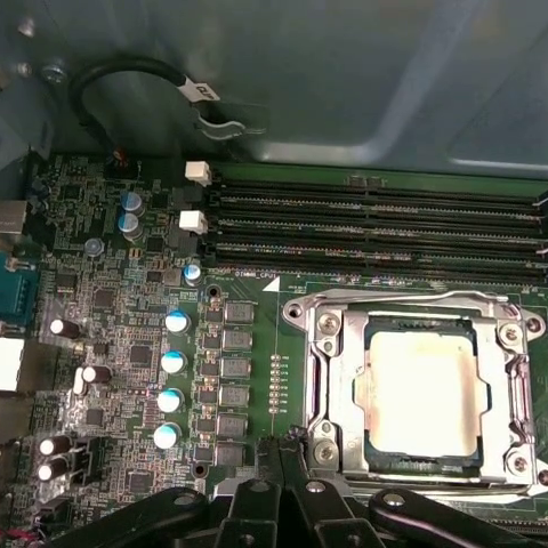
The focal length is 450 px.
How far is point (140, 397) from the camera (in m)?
0.171
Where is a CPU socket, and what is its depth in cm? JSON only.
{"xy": [418, 388], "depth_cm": 16.5}
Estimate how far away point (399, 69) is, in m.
0.139
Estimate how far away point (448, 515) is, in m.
0.090
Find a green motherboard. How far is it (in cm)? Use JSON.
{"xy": [121, 291], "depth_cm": 18.1}
